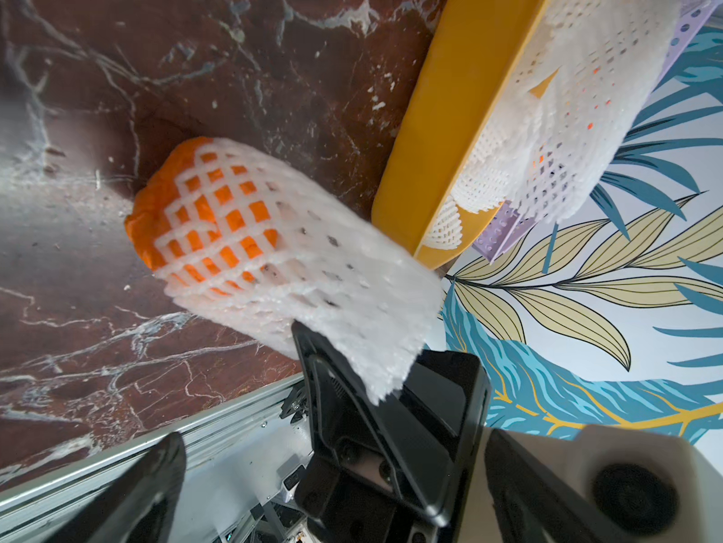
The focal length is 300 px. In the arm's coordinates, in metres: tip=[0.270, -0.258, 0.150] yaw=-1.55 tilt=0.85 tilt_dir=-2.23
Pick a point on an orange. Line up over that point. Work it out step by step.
Orange: at (155, 206)
Where the gripper would land: (237, 311)
Offset right in the picture ≈ -0.004 m
Offset up in the picture ≈ 0.024 m
Picture right, in the arm's axes = (cos(yaw), sin(yaw)) = (cos(-1.55), sin(-1.55)) = (0.021, -1.000)
Picture up, in the arm's axes = (-sin(yaw), cos(yaw)) = (1.000, 0.021)
Move = offset right × picture right + offset up × picture up = -0.004 × (0.021, -1.000) + 0.024 × (1.000, 0.021) = (0.024, 0.005) m
New position = tip + move = (0.270, -0.258) + (0.024, 0.005) = (0.294, -0.253) m
Distance to move = √(0.024² + 0.005²) = 0.025 m
Already lined up (within 0.02 m)? 0.025 ≥ 0.02, so no
